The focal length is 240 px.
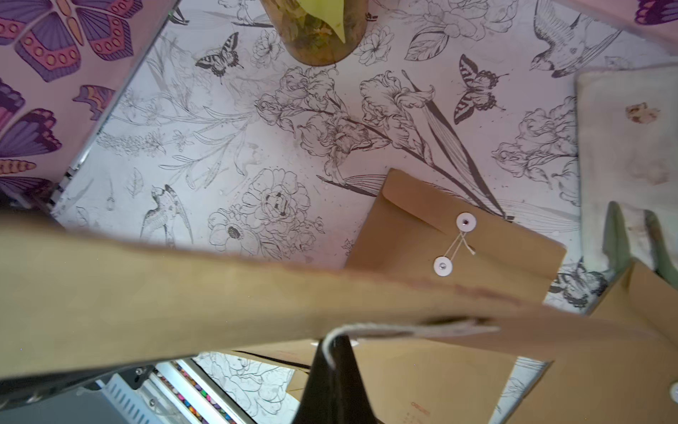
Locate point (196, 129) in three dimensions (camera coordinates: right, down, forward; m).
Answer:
(-0.244, -0.132, 0.402)

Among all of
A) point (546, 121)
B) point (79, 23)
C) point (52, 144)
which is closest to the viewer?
point (546, 121)

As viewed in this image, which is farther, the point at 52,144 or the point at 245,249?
the point at 52,144

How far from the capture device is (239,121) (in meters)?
0.392

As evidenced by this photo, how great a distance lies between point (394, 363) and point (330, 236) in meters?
0.183

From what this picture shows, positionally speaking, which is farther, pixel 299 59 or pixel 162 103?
pixel 162 103

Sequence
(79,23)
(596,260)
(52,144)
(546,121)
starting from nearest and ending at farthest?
(596,260)
(546,121)
(79,23)
(52,144)

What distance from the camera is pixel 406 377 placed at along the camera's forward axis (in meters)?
0.329

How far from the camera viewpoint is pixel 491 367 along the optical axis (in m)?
0.316

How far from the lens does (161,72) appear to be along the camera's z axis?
420 mm

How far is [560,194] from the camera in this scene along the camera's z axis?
1.054 feet

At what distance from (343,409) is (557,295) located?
377 mm

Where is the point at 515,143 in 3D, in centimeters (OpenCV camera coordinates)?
(24.1, -8.7, 33.3)

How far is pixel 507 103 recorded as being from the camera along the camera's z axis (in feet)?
1.108

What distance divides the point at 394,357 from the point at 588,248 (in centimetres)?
27.6

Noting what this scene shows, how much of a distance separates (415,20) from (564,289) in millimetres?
404

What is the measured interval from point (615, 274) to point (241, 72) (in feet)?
1.932

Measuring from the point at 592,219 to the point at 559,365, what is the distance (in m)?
0.173

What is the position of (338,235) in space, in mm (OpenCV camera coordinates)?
(-2, 33, 357)

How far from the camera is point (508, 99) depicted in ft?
1.109

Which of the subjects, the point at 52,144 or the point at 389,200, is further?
the point at 52,144

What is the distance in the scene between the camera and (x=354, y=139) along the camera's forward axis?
0.364m

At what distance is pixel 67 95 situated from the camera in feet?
1.403
